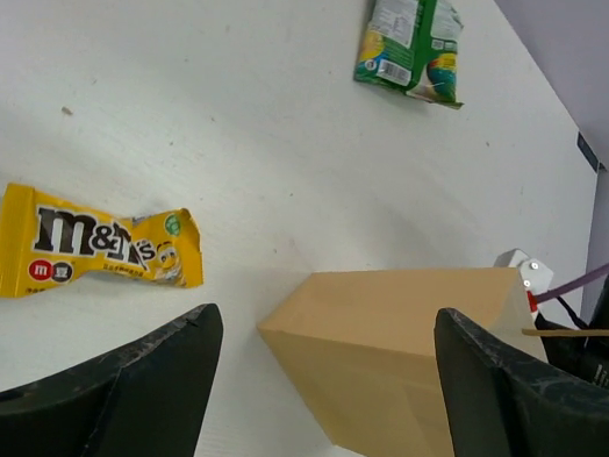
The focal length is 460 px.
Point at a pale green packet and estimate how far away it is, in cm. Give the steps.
Position in the image: (409, 48)
Endpoints: (368, 25), (456, 50)
Span in pixels = sqrt((456 - 368)**2 + (50 - 25)**2) = 91 px
Actual span ~ 10.4 cm
Distance = focal length * actual span / span in pixels = 460 * 10.4 / 91 = 52.6 cm
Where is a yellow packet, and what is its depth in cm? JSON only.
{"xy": [52, 240], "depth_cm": 26.6}
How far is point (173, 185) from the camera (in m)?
0.349
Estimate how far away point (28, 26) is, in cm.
29.0
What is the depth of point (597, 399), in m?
0.074
